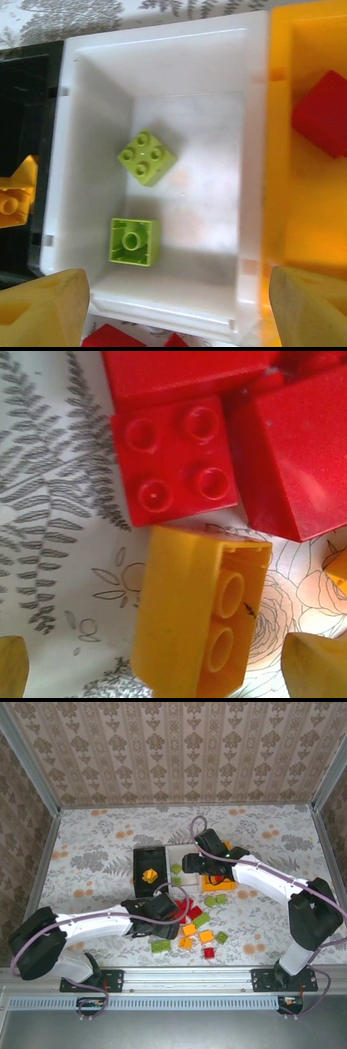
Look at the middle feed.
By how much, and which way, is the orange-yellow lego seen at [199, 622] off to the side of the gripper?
11 millimeters to the right

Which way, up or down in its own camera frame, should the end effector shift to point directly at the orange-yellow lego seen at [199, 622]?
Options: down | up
up

